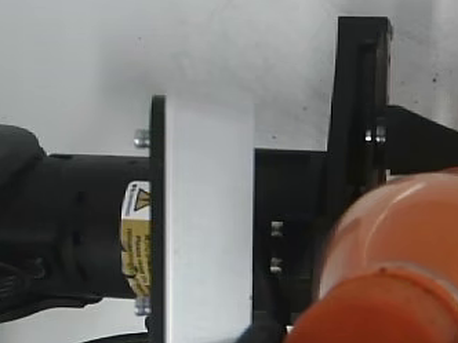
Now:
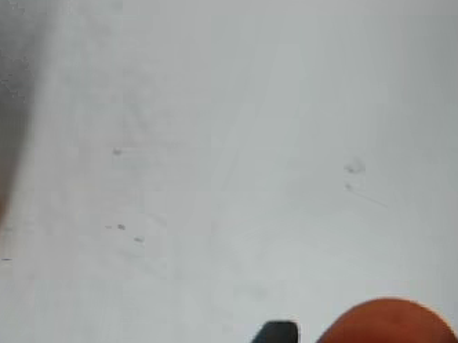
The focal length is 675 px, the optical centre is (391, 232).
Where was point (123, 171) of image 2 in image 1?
out of view
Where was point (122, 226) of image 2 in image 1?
out of view
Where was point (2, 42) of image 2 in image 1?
out of view
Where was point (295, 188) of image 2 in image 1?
out of view
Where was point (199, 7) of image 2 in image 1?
out of view
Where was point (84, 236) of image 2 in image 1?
out of view
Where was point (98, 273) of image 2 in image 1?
out of view
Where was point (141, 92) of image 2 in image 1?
out of view
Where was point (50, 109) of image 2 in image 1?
out of view
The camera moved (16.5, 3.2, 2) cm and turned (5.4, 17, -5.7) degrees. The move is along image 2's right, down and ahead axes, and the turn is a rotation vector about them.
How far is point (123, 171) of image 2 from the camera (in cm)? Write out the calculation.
Match in image 1: out of view, so can't triangulate
Depth by eye ≈ 31.6 cm
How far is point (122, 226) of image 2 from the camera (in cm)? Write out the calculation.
Match in image 1: out of view, so can't triangulate
Depth by eye ≈ 31.7 cm
